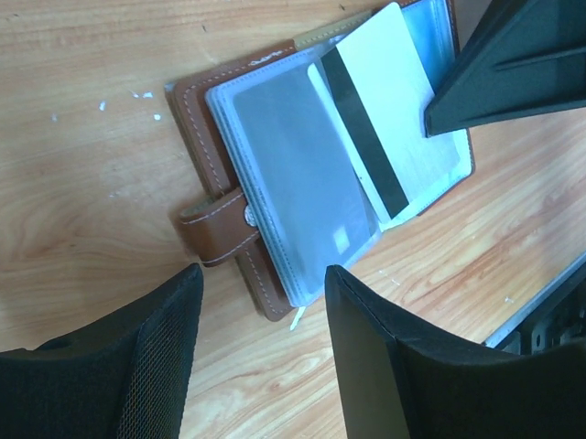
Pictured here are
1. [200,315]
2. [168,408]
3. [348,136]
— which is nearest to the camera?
[168,408]

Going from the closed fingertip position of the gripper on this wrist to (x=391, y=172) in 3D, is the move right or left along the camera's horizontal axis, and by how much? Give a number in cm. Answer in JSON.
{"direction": "right", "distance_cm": 5.7}

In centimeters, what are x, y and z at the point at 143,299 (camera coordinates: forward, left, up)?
(10.4, 4.1, -2.2)

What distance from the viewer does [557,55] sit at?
0.177 m

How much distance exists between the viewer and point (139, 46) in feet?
0.416

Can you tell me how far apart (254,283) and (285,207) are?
3.5cm

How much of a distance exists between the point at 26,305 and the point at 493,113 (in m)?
0.205

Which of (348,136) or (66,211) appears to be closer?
(66,211)

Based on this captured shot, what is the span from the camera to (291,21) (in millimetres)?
162

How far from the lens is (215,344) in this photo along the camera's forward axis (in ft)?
0.525

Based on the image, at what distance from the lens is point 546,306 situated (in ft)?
1.140

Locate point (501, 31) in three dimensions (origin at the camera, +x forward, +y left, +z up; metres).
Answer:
(0.176, -0.089, 0.080)

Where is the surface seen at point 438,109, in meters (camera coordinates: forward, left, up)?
(0.187, -0.066, 0.051)

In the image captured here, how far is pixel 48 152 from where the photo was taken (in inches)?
4.52

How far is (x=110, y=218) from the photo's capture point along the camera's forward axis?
0.128m

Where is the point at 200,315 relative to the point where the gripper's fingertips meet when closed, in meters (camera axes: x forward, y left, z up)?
(0.005, 0.025, -0.018)

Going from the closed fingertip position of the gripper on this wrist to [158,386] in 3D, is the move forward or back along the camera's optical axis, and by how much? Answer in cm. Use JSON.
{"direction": "back", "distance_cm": 5.6}

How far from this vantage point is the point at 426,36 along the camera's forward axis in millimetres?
191

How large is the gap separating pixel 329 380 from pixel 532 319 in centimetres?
22.0

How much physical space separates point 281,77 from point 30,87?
84 mm

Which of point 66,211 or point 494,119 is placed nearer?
point 66,211

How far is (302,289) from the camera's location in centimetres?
15.9

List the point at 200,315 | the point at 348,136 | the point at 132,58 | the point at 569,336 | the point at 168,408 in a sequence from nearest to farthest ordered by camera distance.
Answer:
the point at 168,408, the point at 132,58, the point at 200,315, the point at 348,136, the point at 569,336

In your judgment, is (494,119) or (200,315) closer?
(200,315)

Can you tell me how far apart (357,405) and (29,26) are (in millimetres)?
137

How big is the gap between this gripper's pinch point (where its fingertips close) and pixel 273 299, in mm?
22

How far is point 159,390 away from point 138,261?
0.183ft
